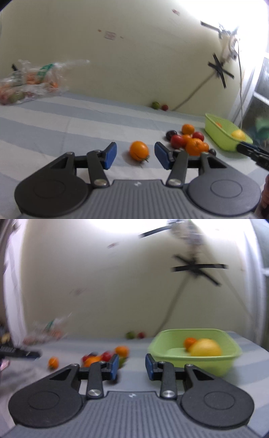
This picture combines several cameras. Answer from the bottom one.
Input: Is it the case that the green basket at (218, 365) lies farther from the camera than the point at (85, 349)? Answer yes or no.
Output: no
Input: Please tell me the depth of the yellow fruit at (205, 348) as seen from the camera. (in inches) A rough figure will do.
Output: 8 inches
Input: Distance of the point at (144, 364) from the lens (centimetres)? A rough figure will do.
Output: 29 centimetres
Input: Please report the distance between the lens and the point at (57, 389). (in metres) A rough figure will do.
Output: 0.05 metres
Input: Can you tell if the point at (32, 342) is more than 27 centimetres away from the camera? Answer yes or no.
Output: yes
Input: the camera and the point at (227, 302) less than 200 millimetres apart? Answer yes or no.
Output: no
